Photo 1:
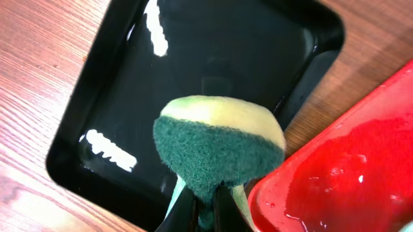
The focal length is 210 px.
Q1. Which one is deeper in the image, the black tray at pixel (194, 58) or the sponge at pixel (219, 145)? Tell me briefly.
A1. The black tray is more distant.

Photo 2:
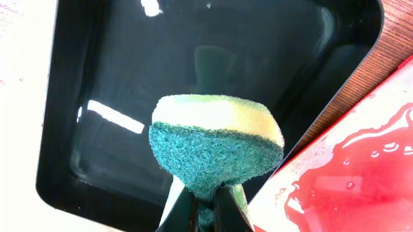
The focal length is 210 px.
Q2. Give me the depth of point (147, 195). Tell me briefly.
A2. 24.3 centimetres from the camera.

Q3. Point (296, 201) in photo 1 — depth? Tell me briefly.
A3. It's roughly 24.7 centimetres from the lens.

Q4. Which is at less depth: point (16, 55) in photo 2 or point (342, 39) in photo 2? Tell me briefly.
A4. Should be point (342, 39) in photo 2.

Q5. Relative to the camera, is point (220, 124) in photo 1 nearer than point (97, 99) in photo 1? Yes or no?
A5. yes

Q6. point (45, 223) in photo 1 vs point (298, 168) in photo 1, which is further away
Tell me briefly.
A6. It would be point (45, 223) in photo 1.

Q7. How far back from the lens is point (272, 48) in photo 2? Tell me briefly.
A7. Somewhere near 16.8 centimetres.

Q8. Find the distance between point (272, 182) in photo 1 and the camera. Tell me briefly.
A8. 24.3 centimetres from the camera.

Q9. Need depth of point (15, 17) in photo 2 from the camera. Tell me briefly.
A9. Roughly 16.9 centimetres.

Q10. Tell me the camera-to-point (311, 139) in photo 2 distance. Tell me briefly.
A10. 20.3 centimetres.

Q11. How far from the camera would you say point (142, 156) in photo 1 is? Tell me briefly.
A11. 24.4 centimetres, roughly.

